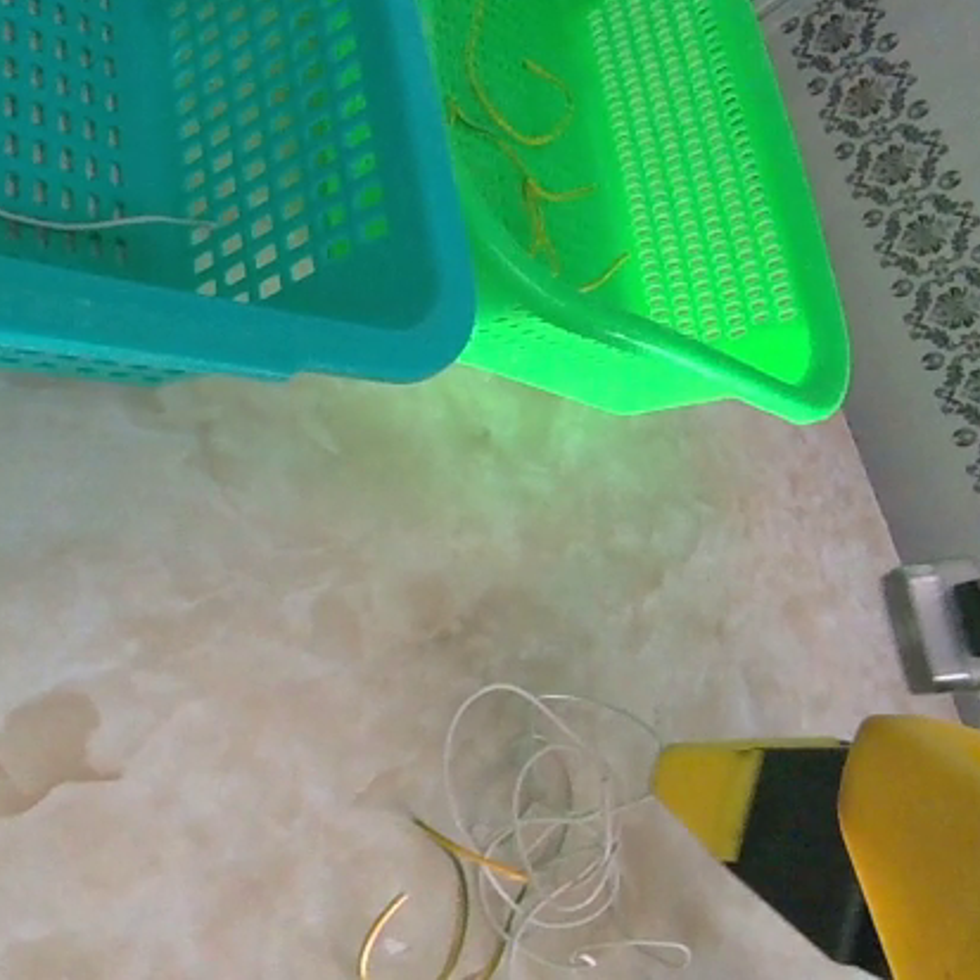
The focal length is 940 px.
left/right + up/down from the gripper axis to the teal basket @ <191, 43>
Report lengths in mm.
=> left 66 and up 47
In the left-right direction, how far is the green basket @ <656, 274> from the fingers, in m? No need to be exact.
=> right 0.15
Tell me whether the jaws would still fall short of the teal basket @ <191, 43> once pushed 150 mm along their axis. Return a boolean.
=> True
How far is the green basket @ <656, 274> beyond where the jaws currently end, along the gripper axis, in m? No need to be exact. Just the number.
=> 0.41
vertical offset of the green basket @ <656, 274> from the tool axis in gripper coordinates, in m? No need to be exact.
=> down 0.08
